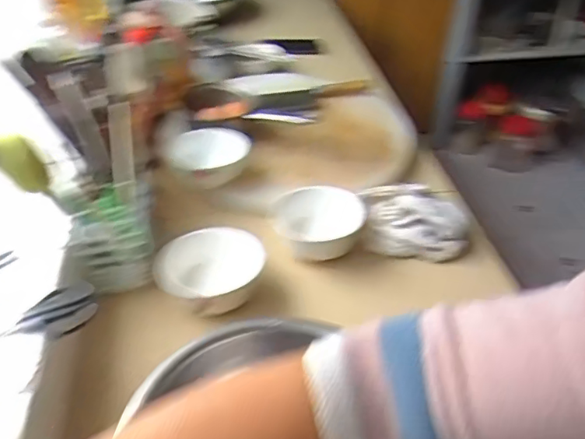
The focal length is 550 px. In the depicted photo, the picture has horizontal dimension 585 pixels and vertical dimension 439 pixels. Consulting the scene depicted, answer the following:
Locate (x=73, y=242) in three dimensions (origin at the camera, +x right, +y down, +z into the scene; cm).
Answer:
(-26.6, 2.8, 68.5)

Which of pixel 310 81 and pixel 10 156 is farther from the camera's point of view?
pixel 310 81

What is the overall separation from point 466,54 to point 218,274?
168.0 centimetres

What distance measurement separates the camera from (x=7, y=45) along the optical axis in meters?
0.99

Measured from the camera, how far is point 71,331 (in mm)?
564

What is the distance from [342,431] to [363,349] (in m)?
0.04

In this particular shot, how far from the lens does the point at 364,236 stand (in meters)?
0.80

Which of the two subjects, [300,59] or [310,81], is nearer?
[310,81]

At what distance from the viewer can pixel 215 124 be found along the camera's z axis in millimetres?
940

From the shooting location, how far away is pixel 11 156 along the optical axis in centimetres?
55.3

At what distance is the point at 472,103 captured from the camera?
7.343 feet

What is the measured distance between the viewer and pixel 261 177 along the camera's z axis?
962 mm

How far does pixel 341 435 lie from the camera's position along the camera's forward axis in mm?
232

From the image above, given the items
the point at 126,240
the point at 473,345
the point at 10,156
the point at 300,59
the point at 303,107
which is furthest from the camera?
the point at 300,59

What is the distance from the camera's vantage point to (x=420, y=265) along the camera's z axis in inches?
31.97

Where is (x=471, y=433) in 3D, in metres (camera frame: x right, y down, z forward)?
(0.071, 0.085, 0.215)

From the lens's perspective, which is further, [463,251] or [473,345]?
[463,251]

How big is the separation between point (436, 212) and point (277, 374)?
0.63 m

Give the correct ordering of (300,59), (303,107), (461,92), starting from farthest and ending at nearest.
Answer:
(461,92)
(300,59)
(303,107)

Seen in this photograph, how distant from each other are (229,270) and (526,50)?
1950 millimetres

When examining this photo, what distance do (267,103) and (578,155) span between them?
175.6 cm

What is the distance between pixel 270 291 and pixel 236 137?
0.29 meters

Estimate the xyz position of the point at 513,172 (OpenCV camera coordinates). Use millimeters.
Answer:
(930, -198, 2279)
